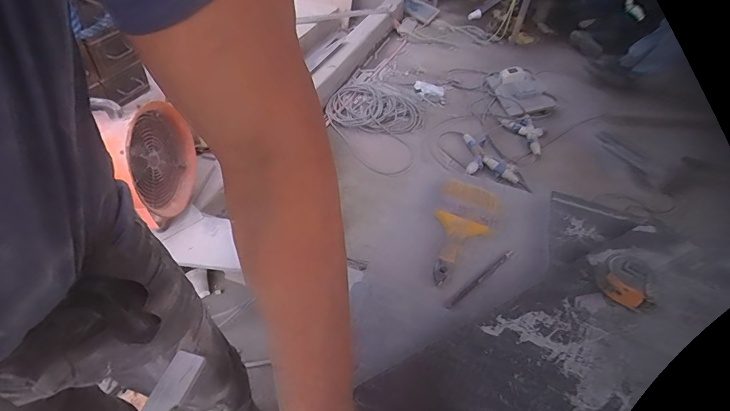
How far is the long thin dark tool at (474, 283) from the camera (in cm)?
59.8
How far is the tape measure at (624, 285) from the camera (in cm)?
54.5
